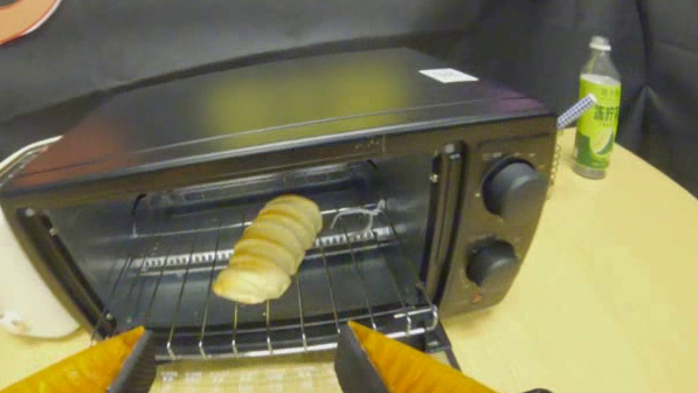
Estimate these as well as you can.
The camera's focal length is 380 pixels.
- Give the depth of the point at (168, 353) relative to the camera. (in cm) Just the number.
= 22.7
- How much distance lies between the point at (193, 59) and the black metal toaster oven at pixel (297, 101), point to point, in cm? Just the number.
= 37.0
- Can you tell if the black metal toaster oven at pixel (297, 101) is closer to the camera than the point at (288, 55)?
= yep
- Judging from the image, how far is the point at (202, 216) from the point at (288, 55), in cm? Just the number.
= 31.5
